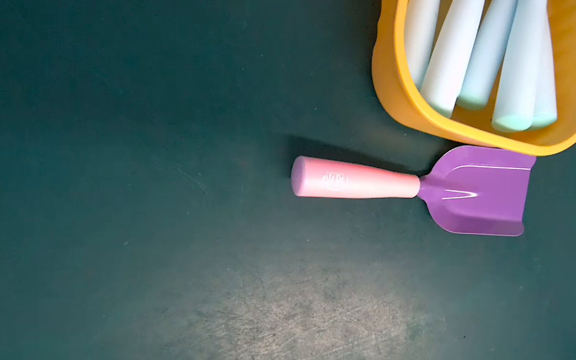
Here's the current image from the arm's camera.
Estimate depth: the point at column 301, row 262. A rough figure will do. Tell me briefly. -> Somewhere near 25 centimetres.
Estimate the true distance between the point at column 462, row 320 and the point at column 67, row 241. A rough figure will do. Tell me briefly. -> Straight line: 33 centimetres.
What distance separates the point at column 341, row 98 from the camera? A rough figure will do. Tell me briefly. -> Its depth is about 25 centimetres.
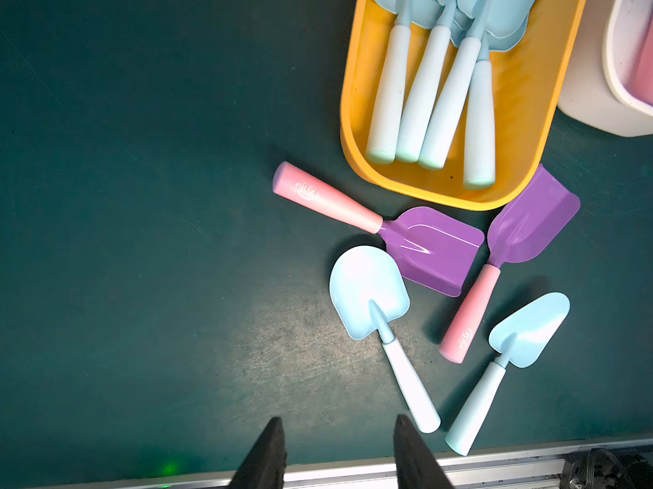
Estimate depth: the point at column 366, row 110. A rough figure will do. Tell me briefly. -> Somewhere near 25 centimetres.
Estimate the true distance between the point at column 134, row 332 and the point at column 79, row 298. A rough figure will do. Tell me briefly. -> Straight line: 5 centimetres.
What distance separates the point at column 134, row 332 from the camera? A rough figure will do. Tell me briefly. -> Its depth is about 26 centimetres.
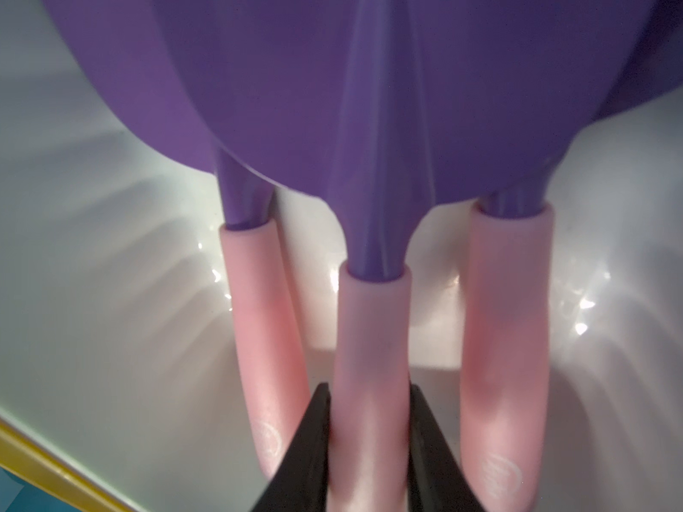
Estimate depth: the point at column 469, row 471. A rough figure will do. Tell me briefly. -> Somewhere near 9 centimetres.
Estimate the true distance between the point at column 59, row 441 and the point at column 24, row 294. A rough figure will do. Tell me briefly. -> Straight line: 4 centimetres.
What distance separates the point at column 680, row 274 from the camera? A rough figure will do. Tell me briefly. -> Its depth is about 6 centimetres.
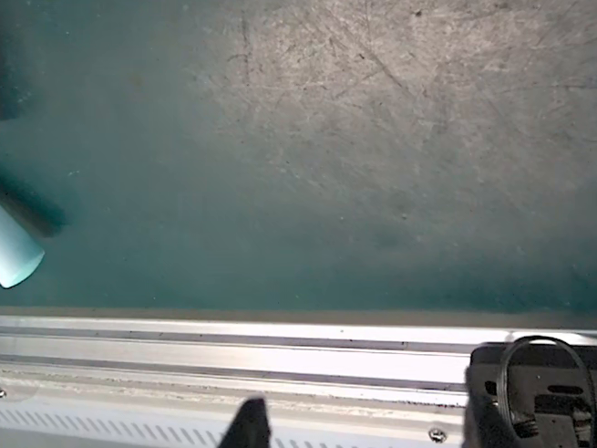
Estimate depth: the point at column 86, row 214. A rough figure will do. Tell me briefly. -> Somewhere near 36 centimetres.
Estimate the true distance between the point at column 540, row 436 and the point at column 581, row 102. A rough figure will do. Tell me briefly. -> Straight line: 17 centimetres.
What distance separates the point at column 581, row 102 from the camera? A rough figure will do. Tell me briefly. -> Its depth is about 21 centimetres.
